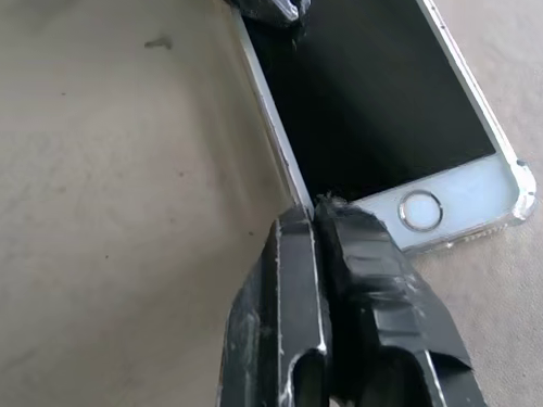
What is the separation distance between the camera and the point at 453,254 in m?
0.107

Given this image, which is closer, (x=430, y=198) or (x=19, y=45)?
(x=430, y=198)

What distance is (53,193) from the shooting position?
116 millimetres

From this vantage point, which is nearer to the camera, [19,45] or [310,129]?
[310,129]

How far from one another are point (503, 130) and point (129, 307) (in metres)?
0.110

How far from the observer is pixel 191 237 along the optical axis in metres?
0.111

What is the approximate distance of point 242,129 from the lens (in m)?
0.120

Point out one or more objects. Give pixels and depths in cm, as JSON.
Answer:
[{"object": "round home button", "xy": [421, 212], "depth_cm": 10.4}]

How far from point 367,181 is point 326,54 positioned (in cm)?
3.9

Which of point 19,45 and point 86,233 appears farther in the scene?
point 19,45

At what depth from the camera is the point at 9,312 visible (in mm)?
107

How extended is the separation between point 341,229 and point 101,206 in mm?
70

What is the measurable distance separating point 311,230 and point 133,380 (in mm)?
57

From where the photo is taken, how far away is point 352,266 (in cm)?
6.6

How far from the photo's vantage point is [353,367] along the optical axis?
2.45 inches

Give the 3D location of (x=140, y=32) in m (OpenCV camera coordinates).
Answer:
(-0.041, -0.054, 0.132)

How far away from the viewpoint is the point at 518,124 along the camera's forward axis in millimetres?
118

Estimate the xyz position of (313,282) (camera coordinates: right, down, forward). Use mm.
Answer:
(6, 12, 65)
